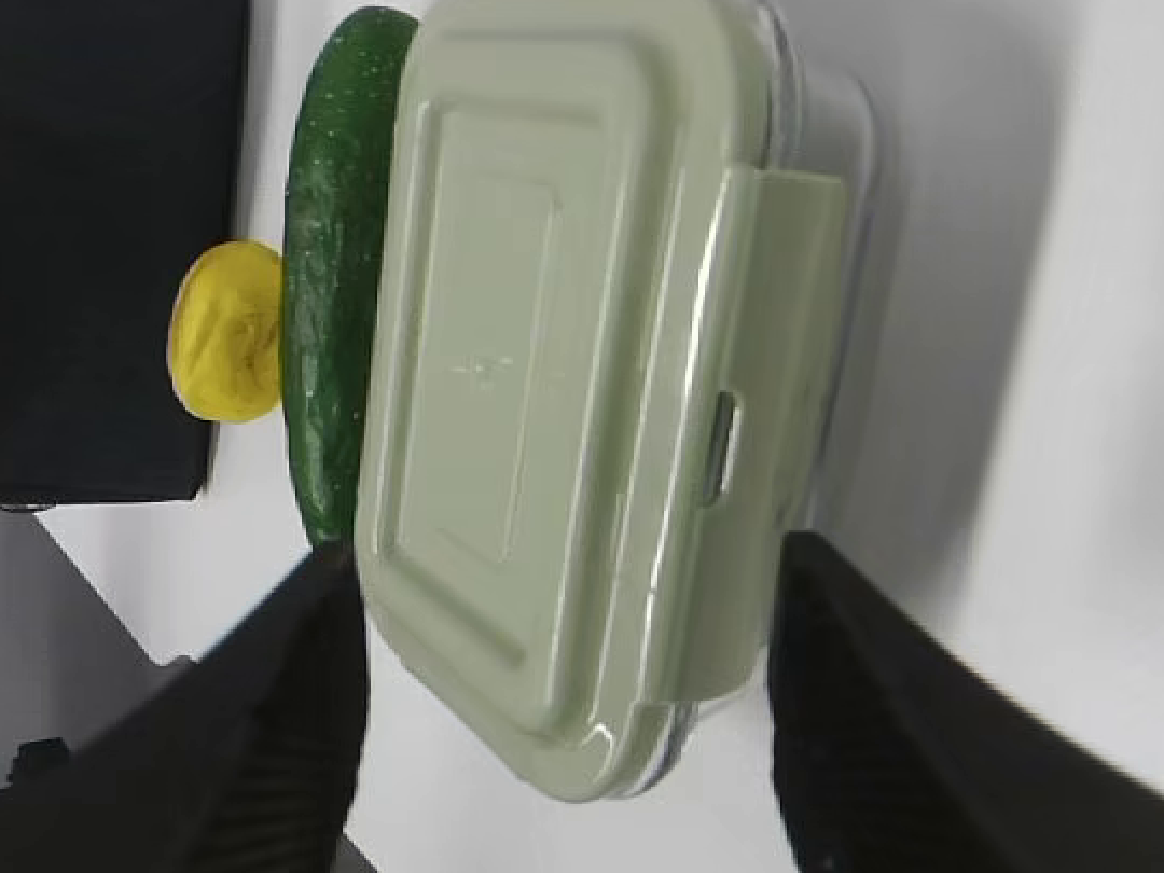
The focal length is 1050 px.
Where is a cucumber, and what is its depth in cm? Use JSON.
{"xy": [341, 145], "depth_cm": 29.8}
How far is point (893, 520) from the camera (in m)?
0.20
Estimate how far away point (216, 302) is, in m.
0.37
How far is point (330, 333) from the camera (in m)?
0.31
